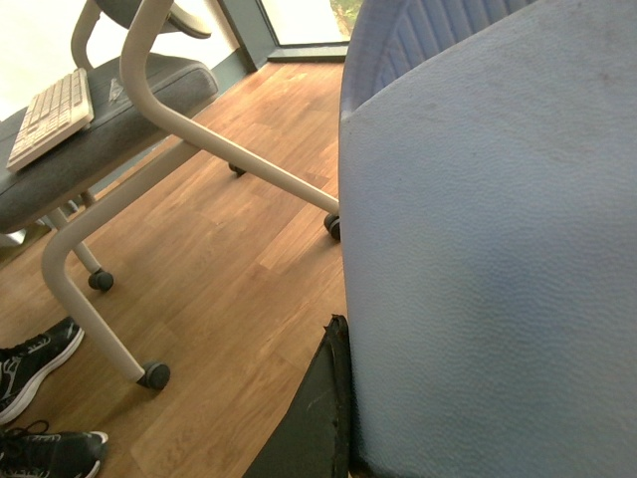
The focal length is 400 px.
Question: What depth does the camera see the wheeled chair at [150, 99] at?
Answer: 48.7 cm

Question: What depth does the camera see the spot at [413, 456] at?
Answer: 6.5 cm

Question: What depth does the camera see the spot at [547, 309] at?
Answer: 6.1 cm

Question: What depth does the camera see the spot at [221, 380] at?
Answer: 71.2 cm

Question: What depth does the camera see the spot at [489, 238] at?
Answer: 6.1 cm

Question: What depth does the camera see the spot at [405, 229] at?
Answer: 6.8 cm

